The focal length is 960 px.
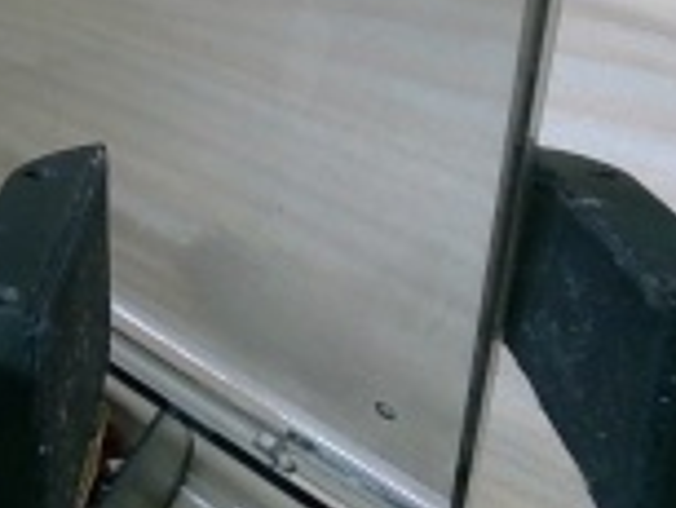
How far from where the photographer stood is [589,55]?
22.1cm

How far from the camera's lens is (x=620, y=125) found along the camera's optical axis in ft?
0.698

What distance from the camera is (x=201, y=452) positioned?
20.3cm

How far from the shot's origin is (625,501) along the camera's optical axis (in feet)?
0.269

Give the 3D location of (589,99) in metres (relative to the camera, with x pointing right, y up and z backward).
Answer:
(0.055, 0.035, -0.217)

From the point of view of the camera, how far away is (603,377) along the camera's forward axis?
0.085 metres

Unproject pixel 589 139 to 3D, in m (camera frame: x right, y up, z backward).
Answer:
(0.054, 0.025, -0.214)

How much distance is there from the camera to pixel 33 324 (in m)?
0.070

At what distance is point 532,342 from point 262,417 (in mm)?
73

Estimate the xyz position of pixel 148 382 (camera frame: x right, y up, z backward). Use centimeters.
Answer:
(-3.4, -2.2, -16.9)

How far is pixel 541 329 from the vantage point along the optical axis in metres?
0.095

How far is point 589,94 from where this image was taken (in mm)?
217

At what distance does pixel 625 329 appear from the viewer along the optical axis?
0.081m
